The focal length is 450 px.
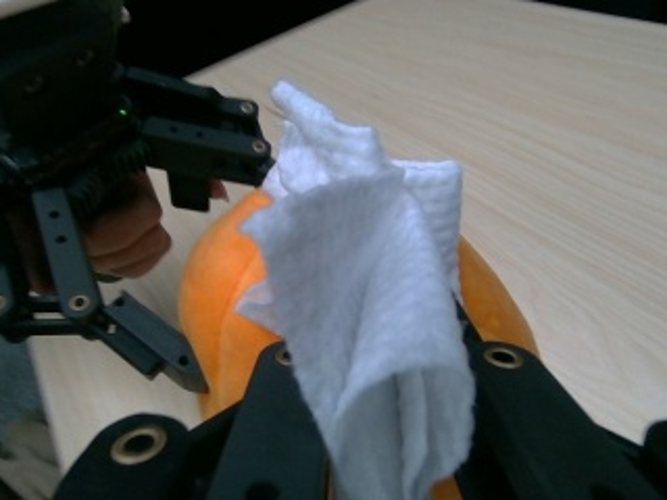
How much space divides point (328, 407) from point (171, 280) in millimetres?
272

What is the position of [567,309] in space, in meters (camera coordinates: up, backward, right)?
(-0.031, -0.240, 0.124)

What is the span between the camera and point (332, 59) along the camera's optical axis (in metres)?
0.513

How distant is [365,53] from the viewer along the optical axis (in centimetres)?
51.0

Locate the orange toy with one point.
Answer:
[219, 292]

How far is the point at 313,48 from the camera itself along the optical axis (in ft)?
1.790

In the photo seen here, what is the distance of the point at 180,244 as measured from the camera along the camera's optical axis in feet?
1.093

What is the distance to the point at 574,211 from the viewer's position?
28.8 centimetres

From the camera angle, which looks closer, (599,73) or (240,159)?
(240,159)

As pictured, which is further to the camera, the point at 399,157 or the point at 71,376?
the point at 399,157

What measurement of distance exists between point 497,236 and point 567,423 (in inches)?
9.37

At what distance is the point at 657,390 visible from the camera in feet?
0.668

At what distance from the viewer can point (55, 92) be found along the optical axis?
6.17 inches

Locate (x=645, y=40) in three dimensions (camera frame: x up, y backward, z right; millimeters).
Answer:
(195, -422, 289)

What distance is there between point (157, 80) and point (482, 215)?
0.691ft

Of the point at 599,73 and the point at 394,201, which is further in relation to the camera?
the point at 599,73

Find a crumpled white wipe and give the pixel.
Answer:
[365,292]

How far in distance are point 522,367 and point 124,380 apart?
9.56 inches

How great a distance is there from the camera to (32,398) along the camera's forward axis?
1059mm
